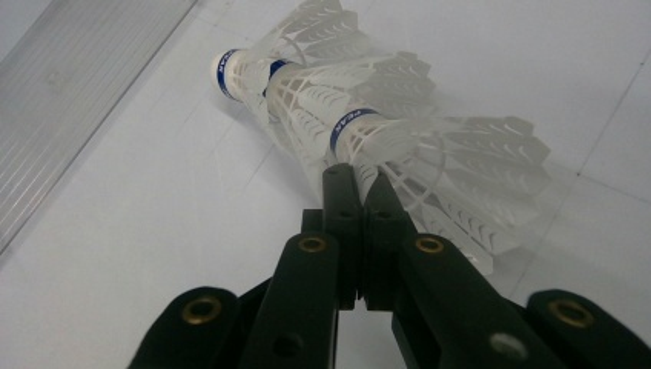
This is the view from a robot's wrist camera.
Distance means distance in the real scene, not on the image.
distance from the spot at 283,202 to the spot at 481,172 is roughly 8.7 cm
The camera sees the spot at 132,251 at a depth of 17.5 cm.
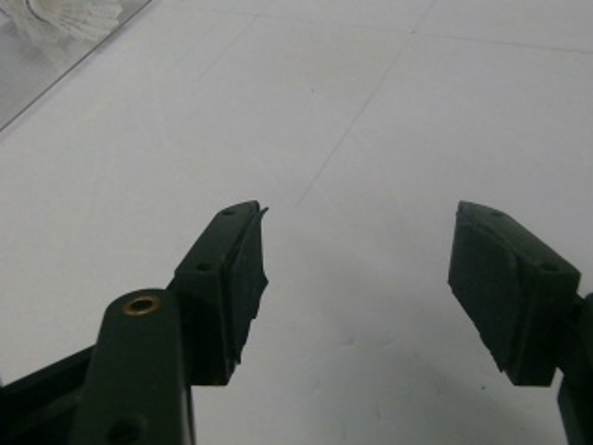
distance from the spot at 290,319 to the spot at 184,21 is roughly 26.8 cm
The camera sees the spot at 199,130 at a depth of 23.9 cm.
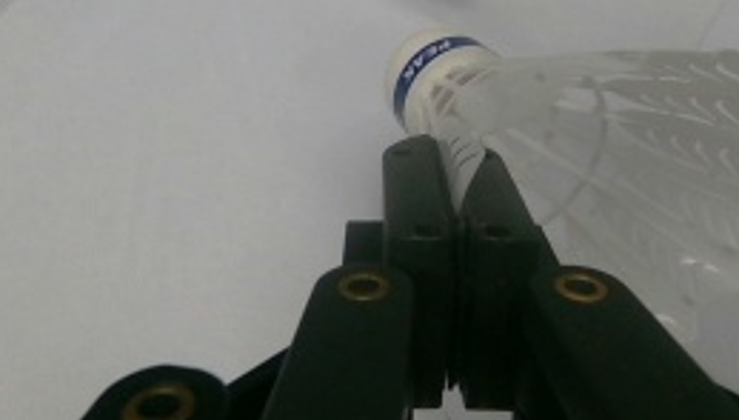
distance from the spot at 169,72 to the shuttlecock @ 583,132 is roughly 15.1 cm
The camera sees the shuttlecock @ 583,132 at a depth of 11.5 cm.
